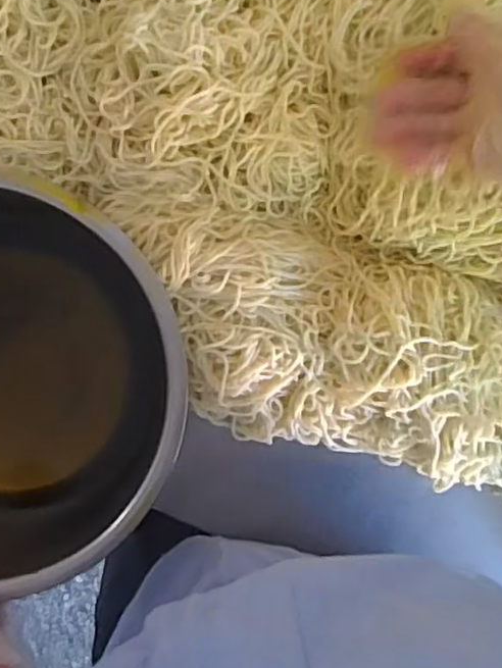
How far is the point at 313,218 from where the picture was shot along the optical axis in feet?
1.602

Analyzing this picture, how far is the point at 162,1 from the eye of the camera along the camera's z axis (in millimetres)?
419

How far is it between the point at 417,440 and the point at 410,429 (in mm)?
11

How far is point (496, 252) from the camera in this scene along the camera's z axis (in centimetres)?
48.9

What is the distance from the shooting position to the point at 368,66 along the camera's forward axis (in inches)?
18.20

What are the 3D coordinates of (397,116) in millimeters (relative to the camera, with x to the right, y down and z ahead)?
(100, -153, 451)

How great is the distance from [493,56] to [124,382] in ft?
1.156

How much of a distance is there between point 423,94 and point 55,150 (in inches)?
10.50

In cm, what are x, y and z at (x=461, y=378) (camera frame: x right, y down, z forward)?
(15.0, 3.1, 48.3)

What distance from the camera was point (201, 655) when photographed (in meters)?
0.310

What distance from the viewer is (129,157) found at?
458 mm

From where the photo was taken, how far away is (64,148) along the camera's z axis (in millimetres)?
464

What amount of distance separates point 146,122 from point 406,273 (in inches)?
8.76

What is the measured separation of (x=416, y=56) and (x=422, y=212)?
4.24 inches

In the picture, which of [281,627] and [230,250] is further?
[230,250]

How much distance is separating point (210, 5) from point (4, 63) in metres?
0.155

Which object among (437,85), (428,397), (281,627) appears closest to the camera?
(281,627)

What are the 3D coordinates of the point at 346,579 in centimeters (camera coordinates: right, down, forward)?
(5.3, 14.1, 38.3)

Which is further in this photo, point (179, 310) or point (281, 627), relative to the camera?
point (179, 310)

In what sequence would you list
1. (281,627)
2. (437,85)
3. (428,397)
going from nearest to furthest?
1. (281,627)
2. (437,85)
3. (428,397)

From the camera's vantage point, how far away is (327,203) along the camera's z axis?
1.605 ft

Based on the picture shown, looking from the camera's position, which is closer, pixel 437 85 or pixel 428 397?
pixel 437 85

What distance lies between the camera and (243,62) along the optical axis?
446 mm
